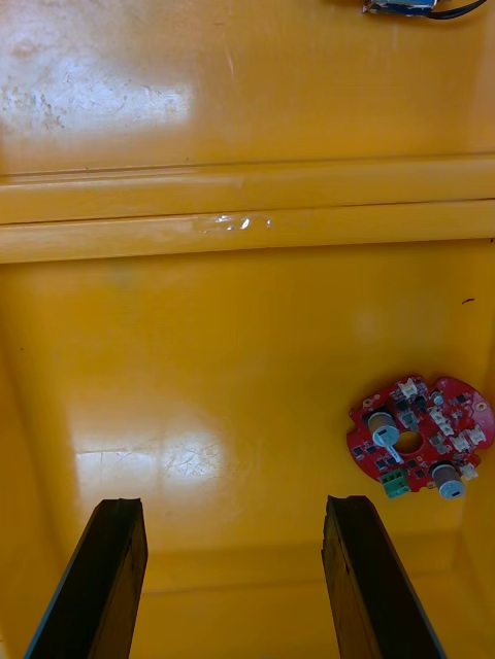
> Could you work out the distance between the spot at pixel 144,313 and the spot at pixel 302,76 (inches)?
6.0 in or so.
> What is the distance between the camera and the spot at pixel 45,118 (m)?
I'd say 0.205 m.
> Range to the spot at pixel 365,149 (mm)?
214 mm or so.
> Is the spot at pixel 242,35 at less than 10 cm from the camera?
nope
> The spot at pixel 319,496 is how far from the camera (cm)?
The spot at pixel 319,496 sits about 28.8 cm away.
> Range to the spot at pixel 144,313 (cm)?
23.9 cm, roughly.
